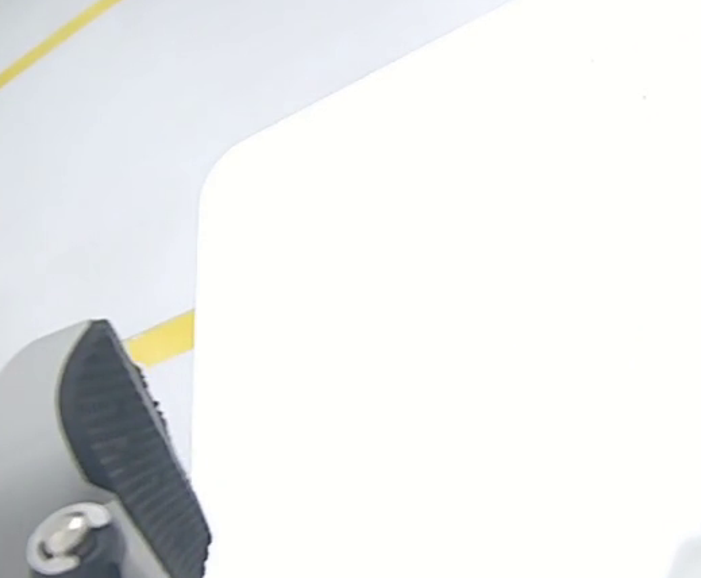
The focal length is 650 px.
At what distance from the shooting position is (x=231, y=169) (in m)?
0.626

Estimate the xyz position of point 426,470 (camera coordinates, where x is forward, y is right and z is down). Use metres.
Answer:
(0.393, 0.046, 0.113)

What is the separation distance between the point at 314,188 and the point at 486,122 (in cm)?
15.5

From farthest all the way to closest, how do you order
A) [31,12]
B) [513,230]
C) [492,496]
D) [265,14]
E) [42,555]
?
[31,12] → [265,14] → [513,230] → [492,496] → [42,555]

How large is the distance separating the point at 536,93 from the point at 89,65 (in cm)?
211.0

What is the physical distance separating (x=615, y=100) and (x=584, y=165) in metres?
0.051

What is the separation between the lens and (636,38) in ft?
1.408

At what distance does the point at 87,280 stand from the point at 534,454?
164.2 centimetres

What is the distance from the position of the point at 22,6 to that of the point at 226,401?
280.0cm

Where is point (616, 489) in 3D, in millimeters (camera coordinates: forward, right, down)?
(323, 142, 107)

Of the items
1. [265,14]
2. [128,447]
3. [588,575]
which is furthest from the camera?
[265,14]

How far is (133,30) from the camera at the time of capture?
2187mm

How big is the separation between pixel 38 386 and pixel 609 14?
468mm

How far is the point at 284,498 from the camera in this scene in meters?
0.446

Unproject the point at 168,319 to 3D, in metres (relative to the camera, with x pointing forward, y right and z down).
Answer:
(1.553, -0.413, 0.072)

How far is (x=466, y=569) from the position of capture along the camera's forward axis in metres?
0.354

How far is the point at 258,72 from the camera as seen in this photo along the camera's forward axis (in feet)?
5.719

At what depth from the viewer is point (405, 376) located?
0.429 m

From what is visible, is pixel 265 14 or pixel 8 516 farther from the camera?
pixel 265 14

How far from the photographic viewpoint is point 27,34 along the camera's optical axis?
2.620 metres

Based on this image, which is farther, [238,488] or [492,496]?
[238,488]

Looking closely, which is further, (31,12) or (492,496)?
(31,12)

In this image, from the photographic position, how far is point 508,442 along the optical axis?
0.369 metres
